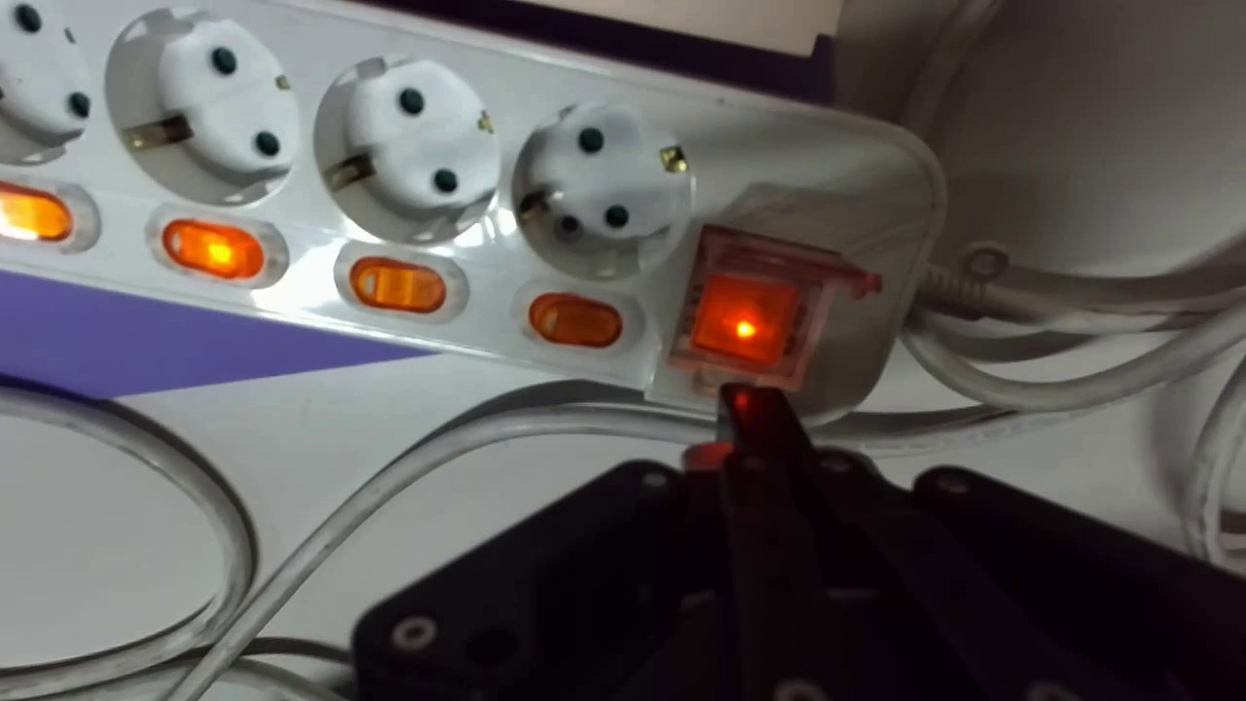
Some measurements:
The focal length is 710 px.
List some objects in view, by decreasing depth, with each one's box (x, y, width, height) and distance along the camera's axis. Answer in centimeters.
1. white cable: [0, 387, 255, 314]; 23.7 cm
2. white cable: [165, 408, 546, 293]; 22.3 cm
3. white cable: [812, 404, 302, 55]; 22.2 cm
4. purple paper: [0, 272, 428, 126]; 21.2 cm
5. white cable: [1182, 358, 64, 208]; 20.7 cm
6. white cable: [992, 264, 254, 51]; 20.2 cm
7. white cable: [903, 305, 343, 107]; 19.4 cm
8. white cable: [919, 266, 291, 70]; 18.4 cm
9. white cable: [899, 0, 106, 139]; 17.7 cm
10. white power strip: [0, 0, 944, 422]; 15.9 cm

